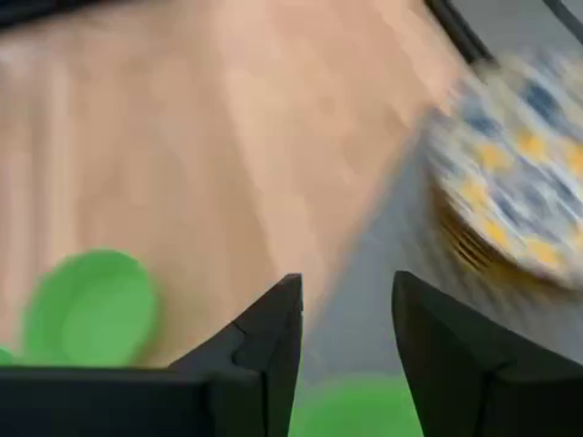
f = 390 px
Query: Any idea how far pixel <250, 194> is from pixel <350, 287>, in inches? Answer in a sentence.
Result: The 3D distance between pixel <250, 194> and pixel <350, 287> comes to 6.0 inches.
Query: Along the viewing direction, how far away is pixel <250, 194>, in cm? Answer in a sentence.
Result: The camera sees pixel <250, 194> at a depth of 43.9 centimeters.
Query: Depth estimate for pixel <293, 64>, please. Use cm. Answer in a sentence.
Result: Pixel <293, 64> appears at a camera distance of 52.7 centimeters.
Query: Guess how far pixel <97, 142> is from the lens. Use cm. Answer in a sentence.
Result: In this image, the depth of pixel <97, 142> is roughly 51.1 centimeters.
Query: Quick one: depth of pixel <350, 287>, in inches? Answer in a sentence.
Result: Pixel <350, 287> appears at a camera distance of 14.6 inches.
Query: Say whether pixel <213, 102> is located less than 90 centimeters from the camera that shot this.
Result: yes
